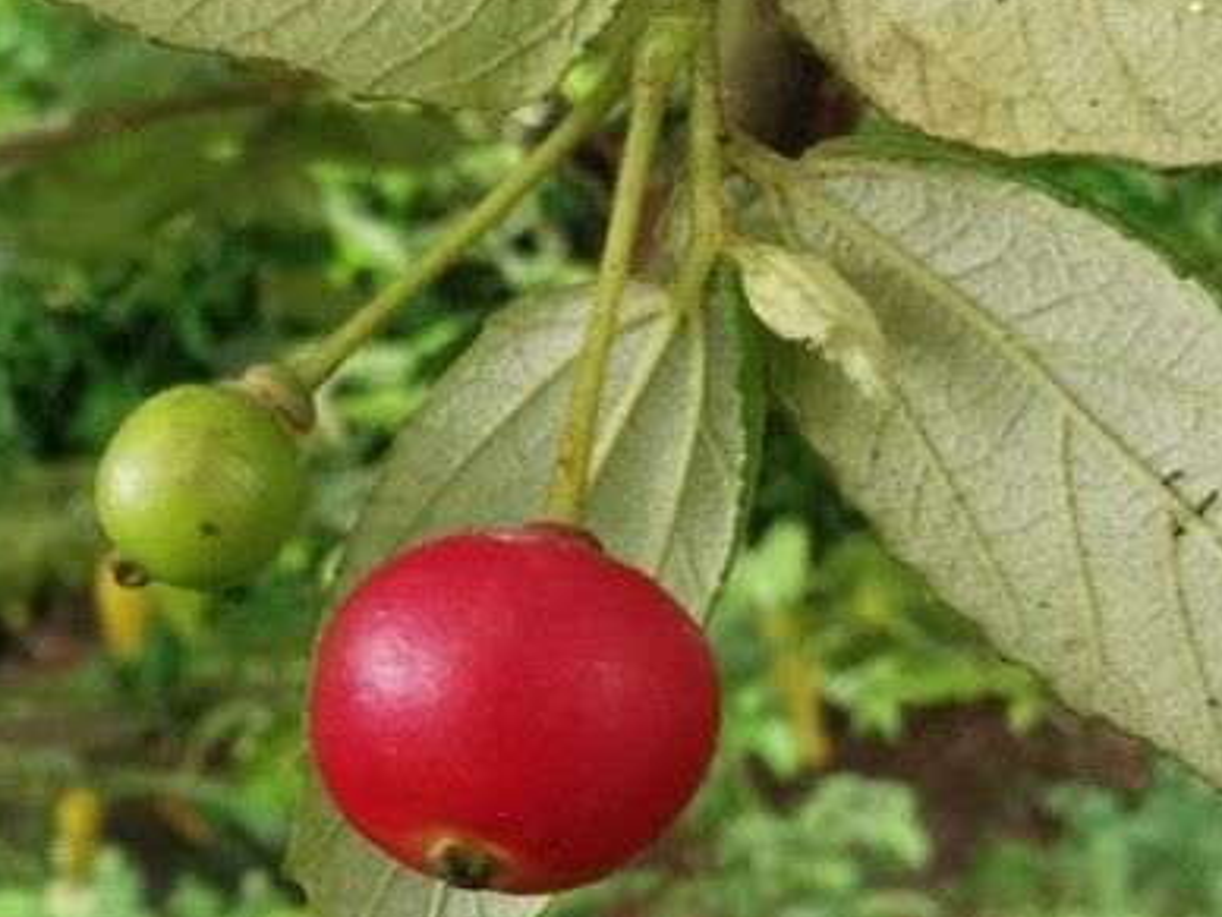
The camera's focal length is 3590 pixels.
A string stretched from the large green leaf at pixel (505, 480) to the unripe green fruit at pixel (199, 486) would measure 1 inch.
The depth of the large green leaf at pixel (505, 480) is 9 inches.
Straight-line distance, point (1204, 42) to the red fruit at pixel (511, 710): 2 inches.
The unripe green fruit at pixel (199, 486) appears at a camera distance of 8 inches.
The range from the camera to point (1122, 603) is 8 inches.
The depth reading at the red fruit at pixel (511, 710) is 8 inches.
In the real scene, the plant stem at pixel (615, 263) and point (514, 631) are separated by 1 inch, point to point.
